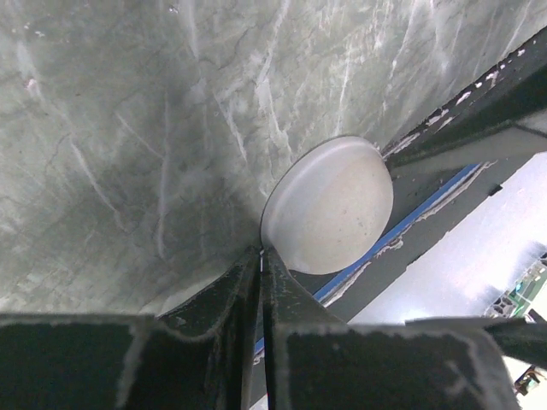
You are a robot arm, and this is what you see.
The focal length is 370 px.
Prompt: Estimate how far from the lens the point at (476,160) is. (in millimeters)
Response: about 147 mm

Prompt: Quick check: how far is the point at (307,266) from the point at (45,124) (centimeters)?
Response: about 10.6 cm

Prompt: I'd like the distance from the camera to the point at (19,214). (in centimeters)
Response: about 9.0 cm

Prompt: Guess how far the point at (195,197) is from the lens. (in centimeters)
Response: about 11.8 cm

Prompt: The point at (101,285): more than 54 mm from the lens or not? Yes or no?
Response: yes

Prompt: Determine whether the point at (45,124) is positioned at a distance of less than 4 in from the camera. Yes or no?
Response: yes

